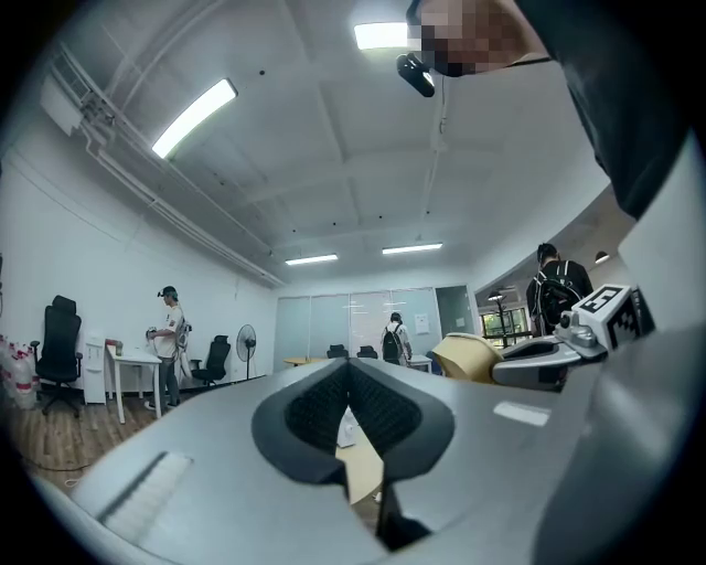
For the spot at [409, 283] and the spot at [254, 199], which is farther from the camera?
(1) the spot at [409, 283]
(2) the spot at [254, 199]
1
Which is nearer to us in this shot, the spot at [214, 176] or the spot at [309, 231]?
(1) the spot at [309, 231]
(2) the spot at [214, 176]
2
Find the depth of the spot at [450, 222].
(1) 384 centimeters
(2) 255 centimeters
1
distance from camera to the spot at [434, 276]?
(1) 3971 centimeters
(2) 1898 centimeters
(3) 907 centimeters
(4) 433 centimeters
4
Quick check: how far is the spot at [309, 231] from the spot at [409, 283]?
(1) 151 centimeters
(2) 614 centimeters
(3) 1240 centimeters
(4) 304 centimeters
4
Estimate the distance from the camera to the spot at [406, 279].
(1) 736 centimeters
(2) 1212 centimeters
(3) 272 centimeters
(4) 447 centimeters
4
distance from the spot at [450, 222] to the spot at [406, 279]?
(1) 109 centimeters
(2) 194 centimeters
2
